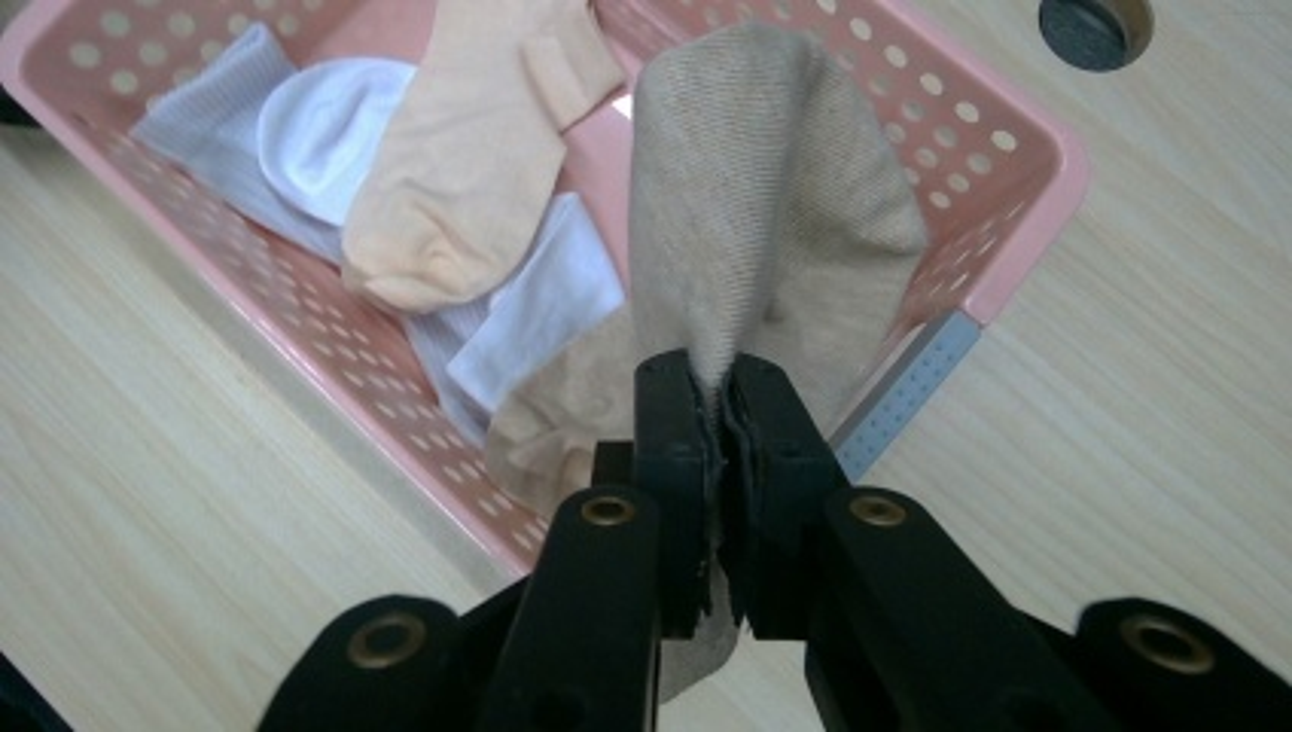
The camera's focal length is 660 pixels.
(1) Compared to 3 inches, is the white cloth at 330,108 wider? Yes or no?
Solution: No
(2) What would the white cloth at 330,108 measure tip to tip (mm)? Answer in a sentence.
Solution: The longest measurement of the white cloth at 330,108 is around 68 millimetres.
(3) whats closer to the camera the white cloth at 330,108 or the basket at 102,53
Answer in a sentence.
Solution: Between the white cloth at 330,108 and the basket at 102,53, the lens is nearest to the basket.
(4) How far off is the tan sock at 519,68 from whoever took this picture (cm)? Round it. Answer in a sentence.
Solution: Measured from the camera, the tan sock at 519,68 is 29 centimetres away.
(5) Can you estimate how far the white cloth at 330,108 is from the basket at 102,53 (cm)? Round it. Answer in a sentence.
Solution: In the real scene, the basket at 102,53 and the white cloth at 330,108 are separated by 8 centimetres, point to point.
